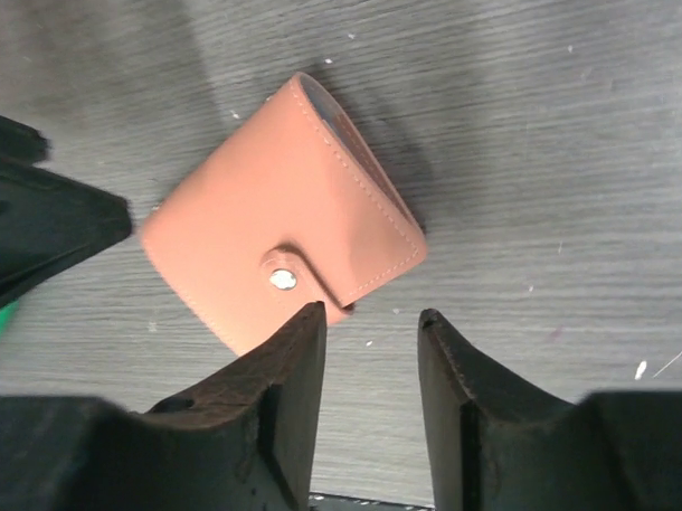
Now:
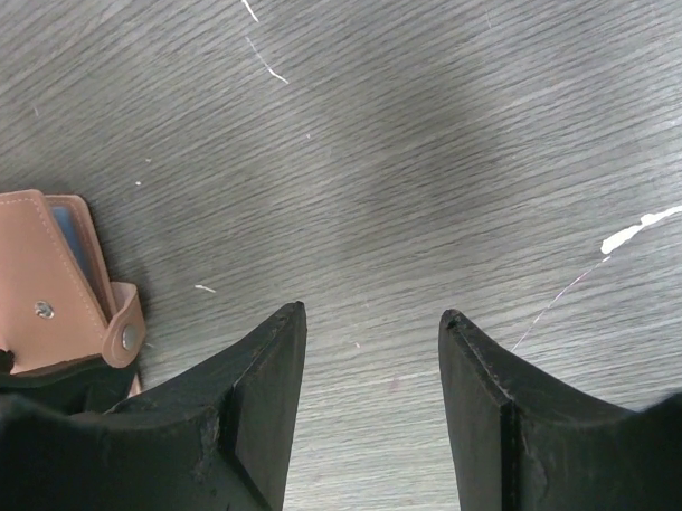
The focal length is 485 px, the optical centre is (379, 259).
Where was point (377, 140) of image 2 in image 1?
[653, 71]
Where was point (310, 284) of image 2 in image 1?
[501, 215]
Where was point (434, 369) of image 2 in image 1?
[605, 328]
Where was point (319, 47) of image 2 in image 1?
out of view
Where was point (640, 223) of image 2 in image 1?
out of view
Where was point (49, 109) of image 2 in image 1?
out of view
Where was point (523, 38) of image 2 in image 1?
out of view
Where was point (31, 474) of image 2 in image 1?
on the gripper
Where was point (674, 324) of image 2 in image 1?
out of view
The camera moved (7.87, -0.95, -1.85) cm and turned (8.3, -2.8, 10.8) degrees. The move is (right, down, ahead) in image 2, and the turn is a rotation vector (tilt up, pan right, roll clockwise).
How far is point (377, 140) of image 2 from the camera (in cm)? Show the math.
In image 1: (653, 71)
Lens distortion: small
Corrected for the turn = (653, 71) rotated by (-8.3, 2.8, -10.8) degrees = (637, 96)
Shift in x = 637 - 377 = 260 px
Pixels from centre = 637 - 379 = 258 px
Depth = (focal length * move right - pixels from centre * move ahead) / shift = (485 * 7.87 - 258 * (-1.85)) / 260 = (3816.95 - (-477.3)) / 260 = 4294.25 / 260 = 16.5 cm
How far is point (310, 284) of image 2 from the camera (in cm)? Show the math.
In image 1: (501, 215)
Lens distortion: small
Corrected for the turn = (501, 215) rotated by (-8.3, 2.8, -10.8) degrees = (522, 260)
Shift in x = 522 - 310 = 212 px
Pixels from centre = 522 - 379 = 143 px
Depth = (focal length * move right - pixels from centre * move ahead) / shift = (485 * 7.87 - 143 * (-1.85)) / 212 = (3816.95 - (-264.55)) / 212 = 4081.5 / 212 = 19.3 cm
